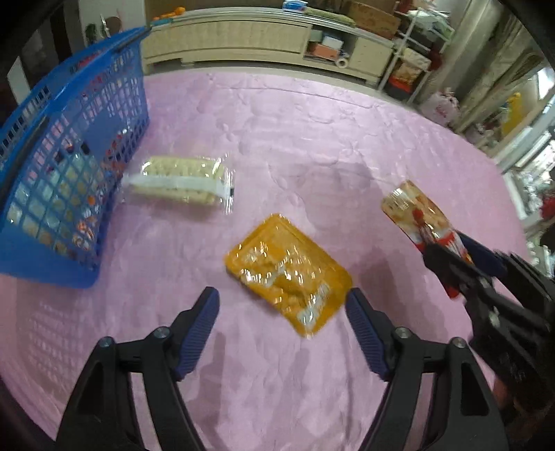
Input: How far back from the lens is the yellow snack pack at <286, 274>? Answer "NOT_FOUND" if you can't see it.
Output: ~0.157 m
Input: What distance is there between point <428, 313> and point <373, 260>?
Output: ~0.091 m
